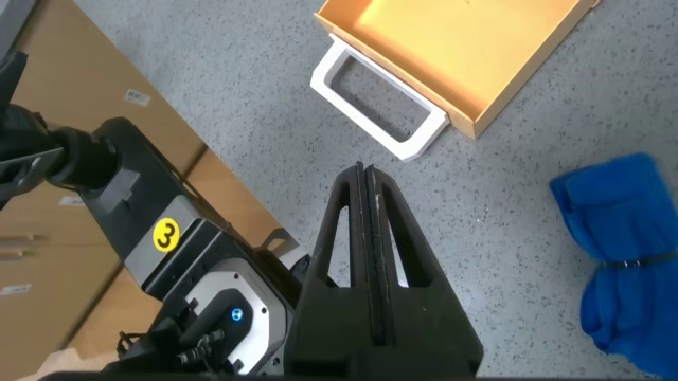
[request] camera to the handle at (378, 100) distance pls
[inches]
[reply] 15 in
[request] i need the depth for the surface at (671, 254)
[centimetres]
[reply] 23 cm
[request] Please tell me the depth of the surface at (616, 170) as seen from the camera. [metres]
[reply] 0.24 m
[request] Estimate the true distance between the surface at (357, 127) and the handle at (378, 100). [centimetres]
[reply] 4 cm
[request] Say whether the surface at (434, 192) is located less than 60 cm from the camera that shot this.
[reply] yes
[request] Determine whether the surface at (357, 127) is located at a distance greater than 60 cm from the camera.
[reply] no
